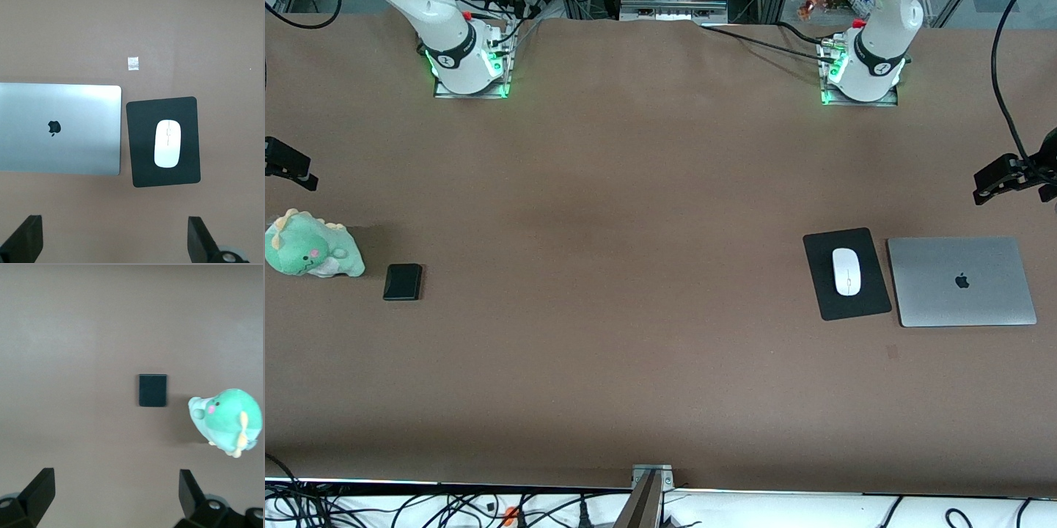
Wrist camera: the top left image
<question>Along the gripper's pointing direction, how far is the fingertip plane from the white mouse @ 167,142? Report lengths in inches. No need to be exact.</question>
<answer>17 inches or so.</answer>
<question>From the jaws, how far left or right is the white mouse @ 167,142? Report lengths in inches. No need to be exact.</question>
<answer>Maybe 4 inches to the right.</answer>
